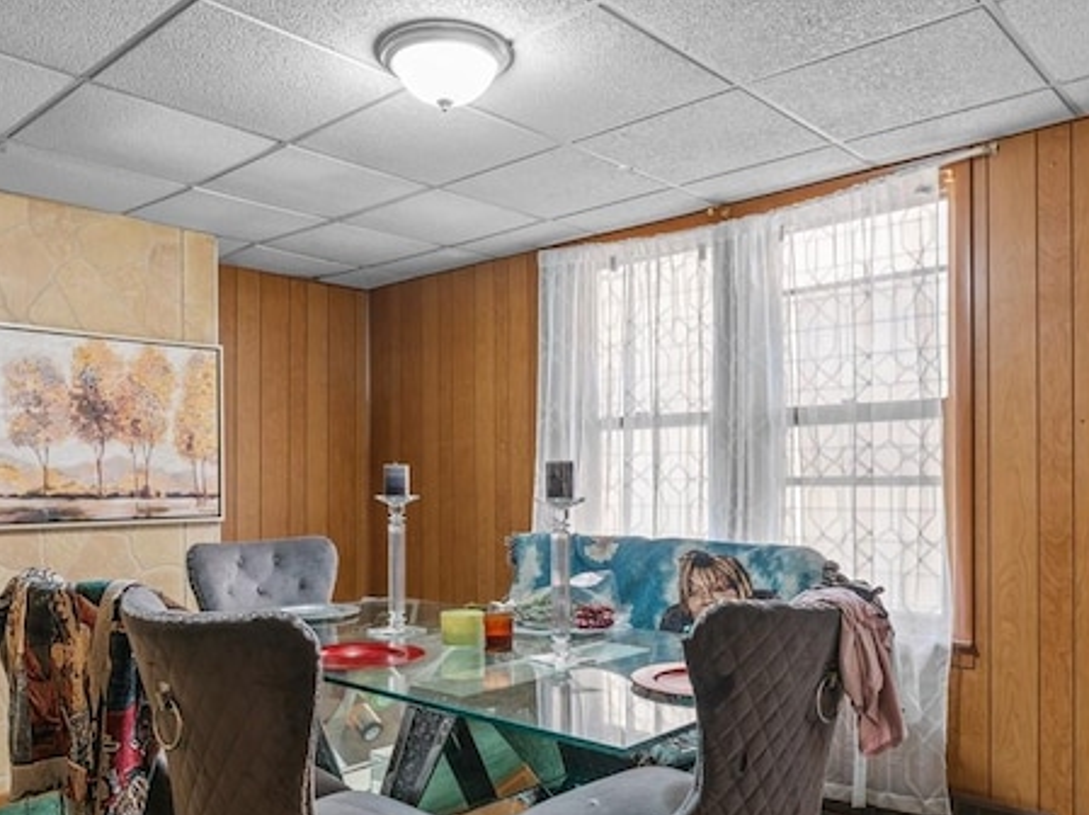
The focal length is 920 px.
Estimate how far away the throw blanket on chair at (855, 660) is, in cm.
177.8
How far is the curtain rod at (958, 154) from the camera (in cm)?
312.5
